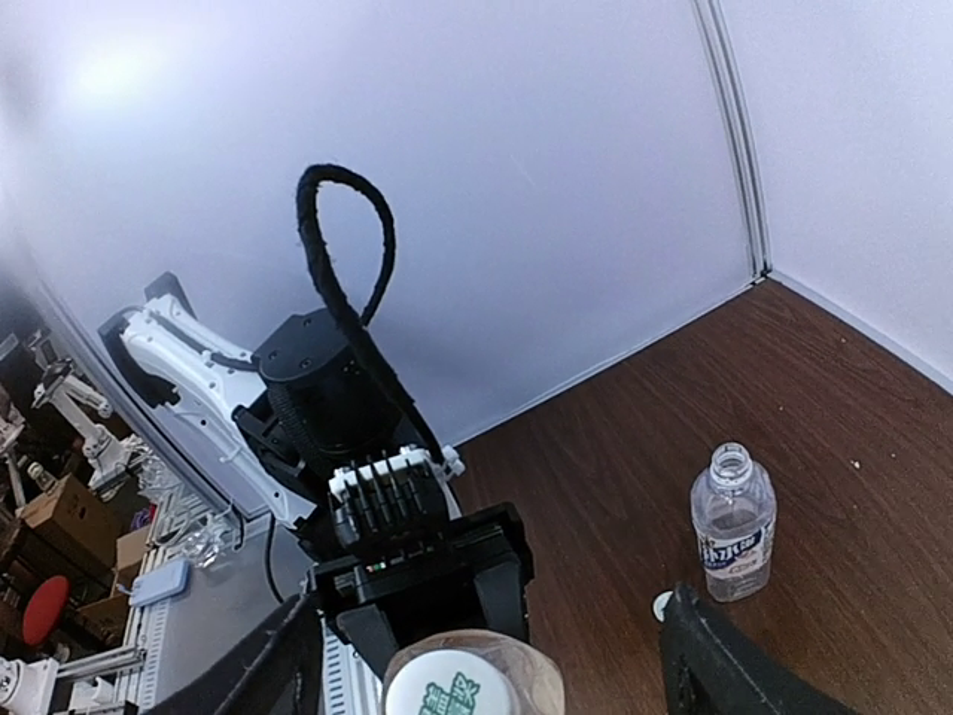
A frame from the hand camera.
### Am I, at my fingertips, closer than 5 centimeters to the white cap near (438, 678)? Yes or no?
yes

